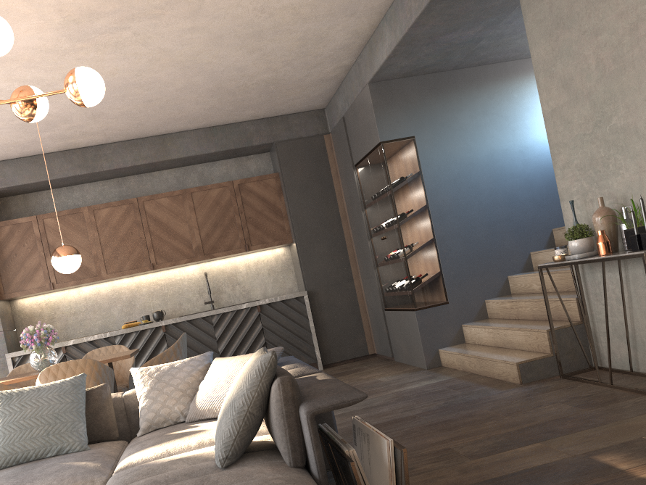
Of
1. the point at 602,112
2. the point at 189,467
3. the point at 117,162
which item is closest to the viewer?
the point at 189,467

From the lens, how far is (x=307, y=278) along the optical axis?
24.9ft

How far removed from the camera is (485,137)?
6.35 metres

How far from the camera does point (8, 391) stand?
3573mm

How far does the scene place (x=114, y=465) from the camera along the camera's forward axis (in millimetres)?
3165

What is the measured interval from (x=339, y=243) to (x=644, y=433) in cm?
498

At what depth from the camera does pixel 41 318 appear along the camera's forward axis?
293 inches

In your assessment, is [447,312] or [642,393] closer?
[642,393]

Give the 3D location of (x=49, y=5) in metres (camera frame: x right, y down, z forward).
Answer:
(-1.71, -1.48, 4.10)

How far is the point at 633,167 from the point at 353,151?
11.4ft

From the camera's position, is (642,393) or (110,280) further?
(110,280)

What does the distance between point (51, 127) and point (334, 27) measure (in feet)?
9.85

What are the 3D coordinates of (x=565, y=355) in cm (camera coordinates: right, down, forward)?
(177, 83, 467)

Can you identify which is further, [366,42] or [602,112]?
[366,42]

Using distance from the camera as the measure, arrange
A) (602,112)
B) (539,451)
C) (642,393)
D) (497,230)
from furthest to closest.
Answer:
(497,230)
(602,112)
(642,393)
(539,451)

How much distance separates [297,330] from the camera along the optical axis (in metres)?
7.45

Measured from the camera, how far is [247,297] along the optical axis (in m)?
7.94

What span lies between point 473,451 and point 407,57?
361 centimetres

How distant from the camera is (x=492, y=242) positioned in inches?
247

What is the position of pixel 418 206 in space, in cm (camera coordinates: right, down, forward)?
(91, -34, 615)

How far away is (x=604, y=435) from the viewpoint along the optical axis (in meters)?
3.09

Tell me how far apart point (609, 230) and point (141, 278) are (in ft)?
17.9

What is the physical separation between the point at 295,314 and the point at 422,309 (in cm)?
190
